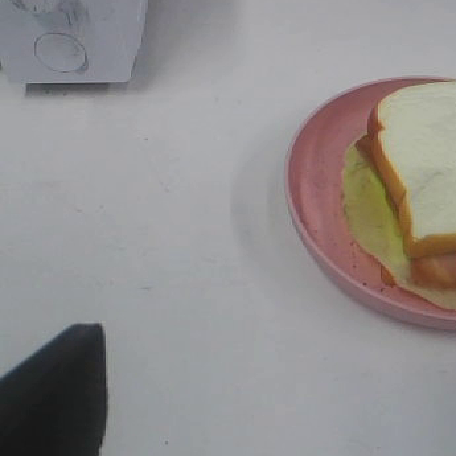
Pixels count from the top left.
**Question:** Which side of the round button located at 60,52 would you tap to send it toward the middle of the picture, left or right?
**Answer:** Left

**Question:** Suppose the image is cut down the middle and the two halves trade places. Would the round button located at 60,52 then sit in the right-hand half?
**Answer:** Yes

